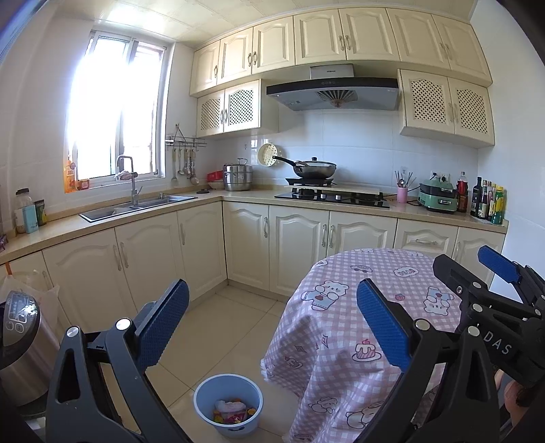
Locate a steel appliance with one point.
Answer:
(20, 341)

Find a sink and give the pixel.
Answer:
[141,205]

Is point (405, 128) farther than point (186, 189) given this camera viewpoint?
No

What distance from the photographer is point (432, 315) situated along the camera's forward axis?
1.069 feet

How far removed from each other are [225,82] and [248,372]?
2.071m

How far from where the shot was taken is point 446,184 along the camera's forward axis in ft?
3.098

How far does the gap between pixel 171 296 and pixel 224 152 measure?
7.313 ft

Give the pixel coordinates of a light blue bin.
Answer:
[228,406]

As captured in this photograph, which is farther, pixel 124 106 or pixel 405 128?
pixel 124 106

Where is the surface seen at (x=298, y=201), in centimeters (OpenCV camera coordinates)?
(16.0, -12.1, 126.5)

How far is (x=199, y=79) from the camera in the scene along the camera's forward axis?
5.220 feet

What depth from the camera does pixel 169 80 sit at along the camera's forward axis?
1.442 metres

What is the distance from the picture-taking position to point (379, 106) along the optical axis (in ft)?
4.273

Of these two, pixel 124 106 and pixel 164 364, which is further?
pixel 124 106

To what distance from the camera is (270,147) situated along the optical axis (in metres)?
1.847

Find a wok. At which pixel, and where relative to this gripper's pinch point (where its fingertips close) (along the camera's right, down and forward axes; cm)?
(315, 169), offset (29.6, -39.7, 126.7)

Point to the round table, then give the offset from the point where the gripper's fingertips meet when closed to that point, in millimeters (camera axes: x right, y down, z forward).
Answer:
(344, 307), offset (154, 147, 274)

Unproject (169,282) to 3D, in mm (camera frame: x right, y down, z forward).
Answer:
(-644, 378, 1163)

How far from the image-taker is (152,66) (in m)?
1.353

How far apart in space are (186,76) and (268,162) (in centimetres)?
124.3

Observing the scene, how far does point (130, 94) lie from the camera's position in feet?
4.136

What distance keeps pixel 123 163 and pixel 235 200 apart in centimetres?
98.8
